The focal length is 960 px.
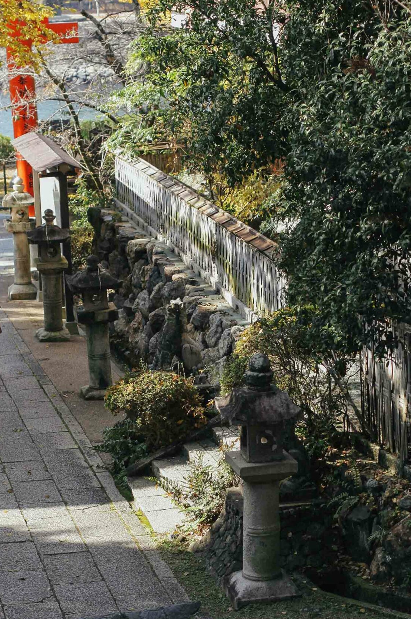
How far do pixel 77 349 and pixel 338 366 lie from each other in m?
7.14

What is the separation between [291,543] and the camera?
792 centimetres

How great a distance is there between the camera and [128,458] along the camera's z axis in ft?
34.0

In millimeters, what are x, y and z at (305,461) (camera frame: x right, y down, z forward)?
(856, 1299, 8276)

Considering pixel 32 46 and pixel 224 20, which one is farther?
pixel 32 46

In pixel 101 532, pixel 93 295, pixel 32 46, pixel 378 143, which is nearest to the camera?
pixel 378 143

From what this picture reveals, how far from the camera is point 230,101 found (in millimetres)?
8953

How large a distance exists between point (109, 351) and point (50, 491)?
14.1ft

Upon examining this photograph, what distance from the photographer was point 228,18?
918 cm

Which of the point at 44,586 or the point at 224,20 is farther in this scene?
the point at 224,20

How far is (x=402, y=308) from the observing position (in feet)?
23.5

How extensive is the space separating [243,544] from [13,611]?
1.80 metres

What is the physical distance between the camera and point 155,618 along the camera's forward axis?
701 cm

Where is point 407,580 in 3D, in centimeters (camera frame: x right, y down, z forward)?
(151, 203, 724)

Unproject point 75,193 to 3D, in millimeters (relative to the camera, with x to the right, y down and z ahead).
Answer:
(-2764, -2477, 20434)

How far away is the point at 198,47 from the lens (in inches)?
376

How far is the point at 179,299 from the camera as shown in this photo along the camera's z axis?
13254 mm

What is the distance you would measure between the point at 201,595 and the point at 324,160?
351cm

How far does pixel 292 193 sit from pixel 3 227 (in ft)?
58.1

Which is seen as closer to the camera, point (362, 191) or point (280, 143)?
point (362, 191)

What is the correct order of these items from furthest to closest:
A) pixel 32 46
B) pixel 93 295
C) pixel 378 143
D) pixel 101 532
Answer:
pixel 32 46 > pixel 93 295 > pixel 101 532 > pixel 378 143

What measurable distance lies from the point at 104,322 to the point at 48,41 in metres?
6.20

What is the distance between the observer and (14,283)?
60.3 ft
